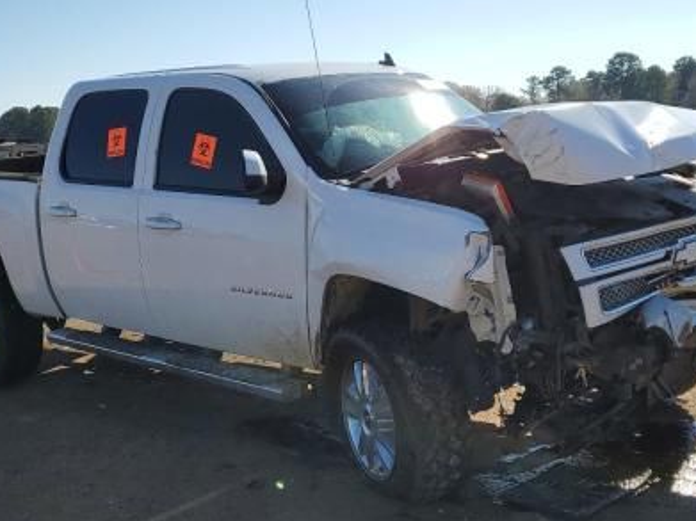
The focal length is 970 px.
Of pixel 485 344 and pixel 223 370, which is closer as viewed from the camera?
pixel 485 344

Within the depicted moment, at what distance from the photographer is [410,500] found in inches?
178

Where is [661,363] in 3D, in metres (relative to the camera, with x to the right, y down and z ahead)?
(1.38, 0.46, 4.26)

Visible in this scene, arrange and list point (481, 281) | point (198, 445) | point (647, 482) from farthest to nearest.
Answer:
point (198, 445) → point (647, 482) → point (481, 281)

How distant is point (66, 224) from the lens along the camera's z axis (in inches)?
253

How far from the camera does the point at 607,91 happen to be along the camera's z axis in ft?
250

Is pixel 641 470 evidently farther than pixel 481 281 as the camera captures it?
Yes

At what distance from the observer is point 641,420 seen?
218 inches

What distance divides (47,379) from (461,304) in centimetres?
459

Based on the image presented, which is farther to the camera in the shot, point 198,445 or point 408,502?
point 198,445

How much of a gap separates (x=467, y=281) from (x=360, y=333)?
77cm

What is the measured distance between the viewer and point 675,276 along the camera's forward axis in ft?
14.5

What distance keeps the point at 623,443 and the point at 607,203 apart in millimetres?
1565

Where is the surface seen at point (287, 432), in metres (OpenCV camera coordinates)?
(-0.37, 1.06, 5.92)

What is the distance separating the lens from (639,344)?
4239 mm

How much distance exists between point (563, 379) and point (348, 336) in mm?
1060

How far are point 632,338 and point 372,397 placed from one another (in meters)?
1.25

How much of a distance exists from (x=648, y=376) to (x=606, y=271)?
1.71ft

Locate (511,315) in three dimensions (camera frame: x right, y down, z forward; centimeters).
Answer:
(70, 24, 412)

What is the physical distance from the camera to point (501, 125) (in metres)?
4.26

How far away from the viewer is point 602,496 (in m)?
4.62

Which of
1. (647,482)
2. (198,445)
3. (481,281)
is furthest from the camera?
(198,445)

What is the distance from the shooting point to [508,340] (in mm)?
4121
